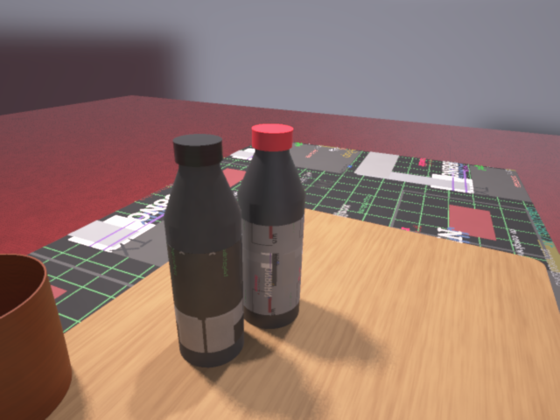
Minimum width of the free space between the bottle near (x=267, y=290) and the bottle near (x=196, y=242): 0.010 m
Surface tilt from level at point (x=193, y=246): 90 degrees
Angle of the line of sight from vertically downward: 65 degrees
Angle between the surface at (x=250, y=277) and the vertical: 0 degrees
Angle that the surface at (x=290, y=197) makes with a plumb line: 23 degrees
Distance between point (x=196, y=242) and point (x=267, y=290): 0.090 m
